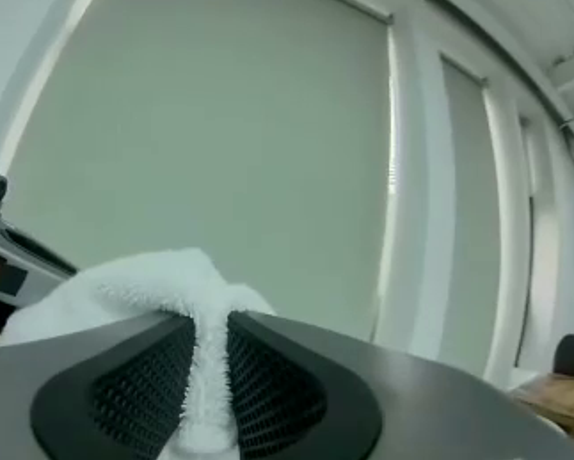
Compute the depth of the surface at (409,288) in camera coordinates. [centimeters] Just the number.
110.3
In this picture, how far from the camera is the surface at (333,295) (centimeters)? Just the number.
108.4
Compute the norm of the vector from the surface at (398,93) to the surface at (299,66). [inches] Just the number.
22.3
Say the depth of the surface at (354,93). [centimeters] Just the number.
117.4
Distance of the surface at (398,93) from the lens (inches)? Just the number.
49.8
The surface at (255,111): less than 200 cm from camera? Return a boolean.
True
